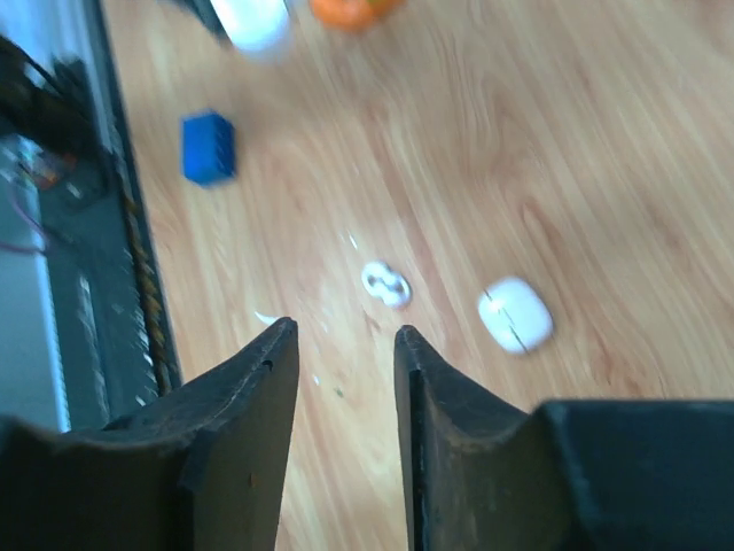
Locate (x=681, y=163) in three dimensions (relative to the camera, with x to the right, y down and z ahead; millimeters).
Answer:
(237, -84, 368)

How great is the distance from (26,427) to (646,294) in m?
0.399

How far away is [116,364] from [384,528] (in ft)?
1.058

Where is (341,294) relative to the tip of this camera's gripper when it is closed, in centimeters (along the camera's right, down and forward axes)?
(-1.7, 0.0, 29.5)

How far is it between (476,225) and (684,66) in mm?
199

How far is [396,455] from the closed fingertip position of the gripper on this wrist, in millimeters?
287

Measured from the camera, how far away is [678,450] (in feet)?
0.106

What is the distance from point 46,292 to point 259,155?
307 millimetres

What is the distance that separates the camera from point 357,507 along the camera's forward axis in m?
0.407

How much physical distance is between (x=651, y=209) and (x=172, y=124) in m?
0.484

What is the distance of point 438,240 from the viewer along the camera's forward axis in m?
0.423

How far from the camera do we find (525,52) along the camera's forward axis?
42.4 cm

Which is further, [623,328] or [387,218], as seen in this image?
[387,218]

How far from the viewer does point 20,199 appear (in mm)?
608

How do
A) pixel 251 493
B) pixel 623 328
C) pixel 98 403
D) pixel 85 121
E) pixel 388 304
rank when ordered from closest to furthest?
pixel 251 493, pixel 623 328, pixel 388 304, pixel 98 403, pixel 85 121

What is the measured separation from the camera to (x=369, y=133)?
462 mm

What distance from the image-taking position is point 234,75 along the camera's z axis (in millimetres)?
530

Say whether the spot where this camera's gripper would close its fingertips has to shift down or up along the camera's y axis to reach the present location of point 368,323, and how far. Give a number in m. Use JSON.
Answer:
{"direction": "down", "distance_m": 0.024}

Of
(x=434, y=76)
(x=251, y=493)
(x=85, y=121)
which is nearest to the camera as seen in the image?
(x=251, y=493)

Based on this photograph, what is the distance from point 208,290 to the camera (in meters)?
0.494

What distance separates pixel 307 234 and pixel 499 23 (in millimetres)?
257

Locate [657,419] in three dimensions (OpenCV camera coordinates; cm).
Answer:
(2.0, 1.0, 3.4)

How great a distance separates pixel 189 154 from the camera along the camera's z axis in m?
0.493

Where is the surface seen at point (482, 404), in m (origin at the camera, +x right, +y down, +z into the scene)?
(0.020, 0.022, 0.084)

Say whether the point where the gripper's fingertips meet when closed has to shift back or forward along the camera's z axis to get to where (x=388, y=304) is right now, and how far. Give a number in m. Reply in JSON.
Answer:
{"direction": "forward", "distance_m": 0.271}

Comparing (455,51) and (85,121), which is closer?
(455,51)

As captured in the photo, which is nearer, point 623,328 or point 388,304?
point 623,328
